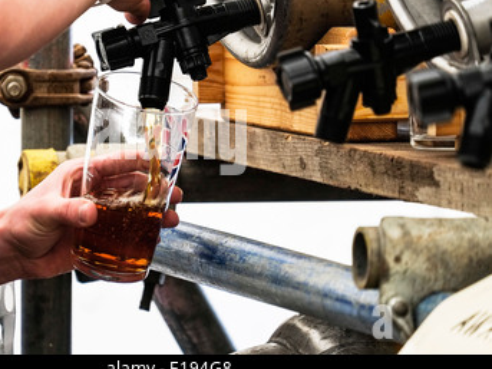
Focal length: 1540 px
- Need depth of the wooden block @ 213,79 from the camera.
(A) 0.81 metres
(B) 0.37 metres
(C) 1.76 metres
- (C) 1.76 metres
